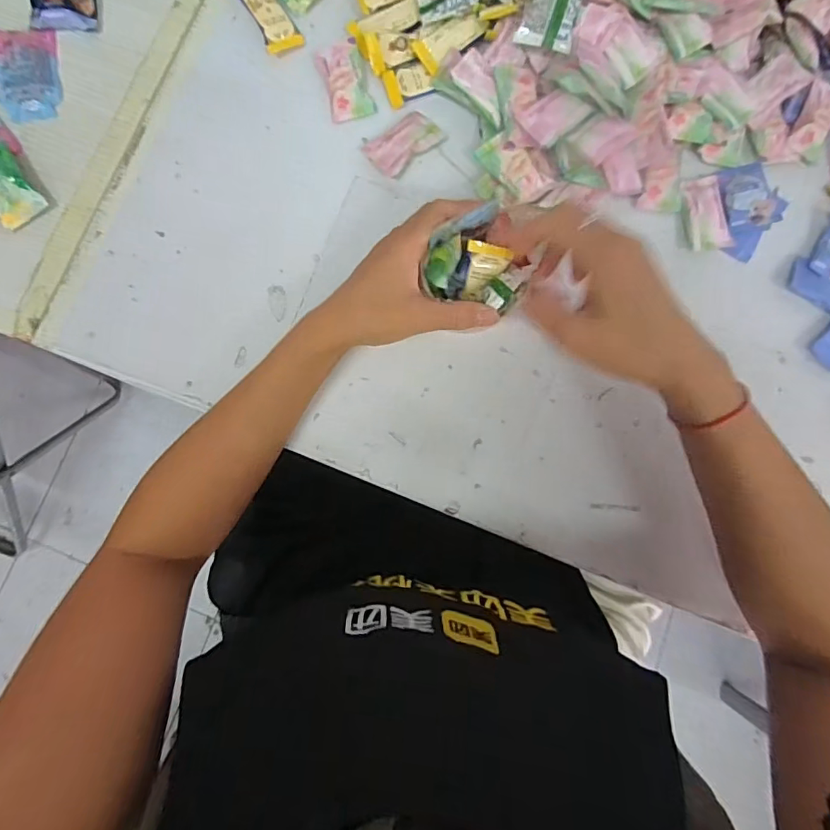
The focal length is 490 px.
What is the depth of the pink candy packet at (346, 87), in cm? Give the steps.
Edges: (335, 44), (357, 120)
True span ~ 6.8 cm
Apparent span = sqrt((357 - 335)**2 + (120 - 44)**2) = 79 px
Depth = focal length * true span / apparent span = 490 * 6.8 / 79 = 42.2 cm
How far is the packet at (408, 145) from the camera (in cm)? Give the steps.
Edges: (373, 166), (430, 120)
True span ~ 6.2 cm
Apparent span = sqrt((430 - 373)**2 + (166 - 120)**2) = 73 px
Depth = focal length * true span / apparent span = 490 * 6.2 / 73 = 41.6 cm
